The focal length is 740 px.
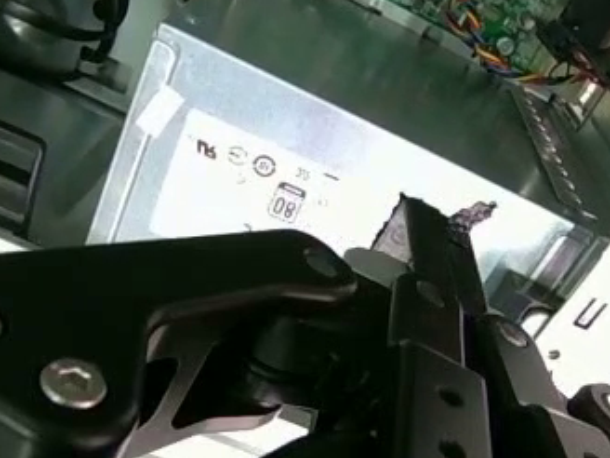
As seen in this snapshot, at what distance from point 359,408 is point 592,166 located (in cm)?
19.9

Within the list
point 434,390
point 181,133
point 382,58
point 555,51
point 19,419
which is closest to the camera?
point 19,419

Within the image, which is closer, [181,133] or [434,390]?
[434,390]

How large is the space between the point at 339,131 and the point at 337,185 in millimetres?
16

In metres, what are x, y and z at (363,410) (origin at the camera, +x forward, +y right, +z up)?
(0.100, 0.008, -0.025)

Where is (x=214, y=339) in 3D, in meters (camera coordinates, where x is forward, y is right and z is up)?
(0.102, -0.012, -0.015)

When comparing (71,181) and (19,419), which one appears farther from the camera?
(71,181)

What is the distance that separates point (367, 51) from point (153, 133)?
0.10 m

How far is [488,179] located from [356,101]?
0.04 m

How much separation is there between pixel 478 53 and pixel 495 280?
0.12 meters

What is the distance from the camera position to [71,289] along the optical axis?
0.287 feet

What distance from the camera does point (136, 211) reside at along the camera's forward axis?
0.23m

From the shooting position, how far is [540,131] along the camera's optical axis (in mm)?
290

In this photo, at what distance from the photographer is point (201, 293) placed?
3.78 inches

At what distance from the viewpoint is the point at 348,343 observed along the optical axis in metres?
0.11

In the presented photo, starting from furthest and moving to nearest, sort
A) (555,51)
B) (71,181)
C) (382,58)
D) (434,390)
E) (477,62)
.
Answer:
(477,62) > (71,181) > (382,58) > (555,51) > (434,390)

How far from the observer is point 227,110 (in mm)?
212

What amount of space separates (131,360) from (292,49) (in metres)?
0.17

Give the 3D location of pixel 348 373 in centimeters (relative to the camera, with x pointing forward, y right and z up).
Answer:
(10.7, 0.7, -2.1)

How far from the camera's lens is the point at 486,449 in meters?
0.08

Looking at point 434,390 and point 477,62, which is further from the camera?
point 477,62

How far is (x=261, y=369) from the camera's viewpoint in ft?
0.35

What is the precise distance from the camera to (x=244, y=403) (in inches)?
4.18
